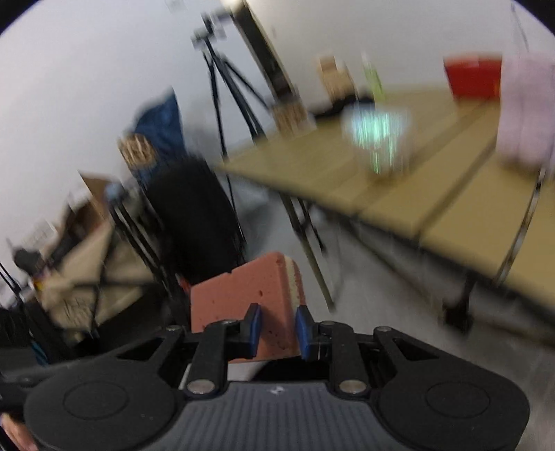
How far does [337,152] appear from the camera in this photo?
0.983ft

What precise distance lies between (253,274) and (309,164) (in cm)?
19.6

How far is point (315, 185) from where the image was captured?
0.244 m

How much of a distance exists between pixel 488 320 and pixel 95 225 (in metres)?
1.051

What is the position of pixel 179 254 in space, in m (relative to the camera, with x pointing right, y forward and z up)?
(-0.413, 1.030, -0.015)

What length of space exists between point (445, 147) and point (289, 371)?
0.377 meters

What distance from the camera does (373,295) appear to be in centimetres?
71.6

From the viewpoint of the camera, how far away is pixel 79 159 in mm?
925

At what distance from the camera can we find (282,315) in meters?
0.134

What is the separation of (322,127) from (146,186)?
692 mm

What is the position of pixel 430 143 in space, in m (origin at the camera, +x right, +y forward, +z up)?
(0.157, 0.215, 0.110)

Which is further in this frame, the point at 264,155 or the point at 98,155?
the point at 98,155

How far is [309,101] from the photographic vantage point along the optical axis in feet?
8.772

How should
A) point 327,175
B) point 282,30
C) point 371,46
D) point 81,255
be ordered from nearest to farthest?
point 327,175, point 81,255, point 371,46, point 282,30

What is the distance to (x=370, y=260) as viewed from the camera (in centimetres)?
82.8

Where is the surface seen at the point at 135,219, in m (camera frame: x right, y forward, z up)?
(-0.457, 0.732, 0.100)

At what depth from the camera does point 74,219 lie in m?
0.718

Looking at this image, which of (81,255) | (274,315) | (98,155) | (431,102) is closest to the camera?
(274,315)

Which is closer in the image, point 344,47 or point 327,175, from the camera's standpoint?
point 327,175

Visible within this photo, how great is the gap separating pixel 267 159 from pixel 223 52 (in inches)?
43.66

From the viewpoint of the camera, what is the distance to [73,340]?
2.443ft

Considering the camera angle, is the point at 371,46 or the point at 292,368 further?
the point at 371,46

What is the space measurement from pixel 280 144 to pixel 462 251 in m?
0.431
